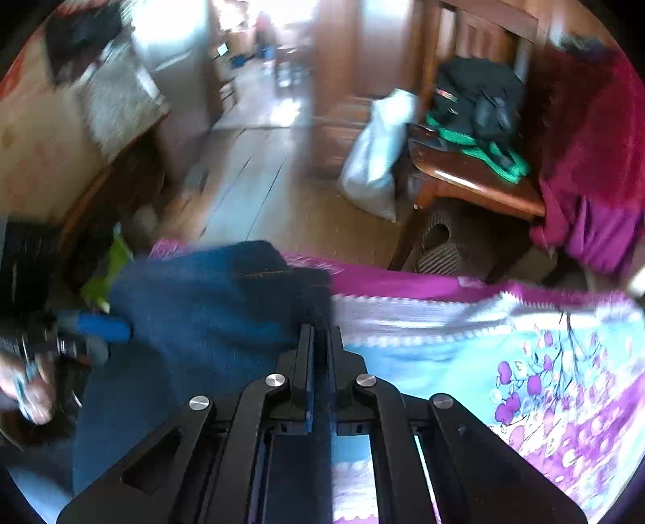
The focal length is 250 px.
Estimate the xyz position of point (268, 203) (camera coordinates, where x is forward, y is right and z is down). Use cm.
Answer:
(106.2, -22.5, -28.2)

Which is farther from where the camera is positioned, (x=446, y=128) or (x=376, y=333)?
(x=446, y=128)

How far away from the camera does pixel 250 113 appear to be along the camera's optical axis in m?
1.709

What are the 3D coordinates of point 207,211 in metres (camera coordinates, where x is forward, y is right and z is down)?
(1.041, -0.513, -0.255)

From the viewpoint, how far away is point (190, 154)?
1.206 metres

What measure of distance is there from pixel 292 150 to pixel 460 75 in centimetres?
105.8

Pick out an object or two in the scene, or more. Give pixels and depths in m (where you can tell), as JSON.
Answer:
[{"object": "white lace band", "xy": [524, 363]}, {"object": "black bag", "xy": [476, 97], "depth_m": 0.424}]

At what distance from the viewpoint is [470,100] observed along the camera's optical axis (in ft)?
1.450

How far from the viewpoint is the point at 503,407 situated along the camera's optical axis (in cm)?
12.2

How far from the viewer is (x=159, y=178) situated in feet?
3.312

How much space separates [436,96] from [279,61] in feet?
9.168

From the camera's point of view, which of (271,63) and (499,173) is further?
(271,63)

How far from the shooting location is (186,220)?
1.010 m

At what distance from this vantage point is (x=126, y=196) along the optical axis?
761 millimetres

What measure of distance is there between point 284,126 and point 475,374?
1.787 metres

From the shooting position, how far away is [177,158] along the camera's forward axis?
3.443 feet

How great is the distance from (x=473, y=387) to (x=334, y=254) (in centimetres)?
78.1

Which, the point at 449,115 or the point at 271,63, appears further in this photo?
the point at 271,63
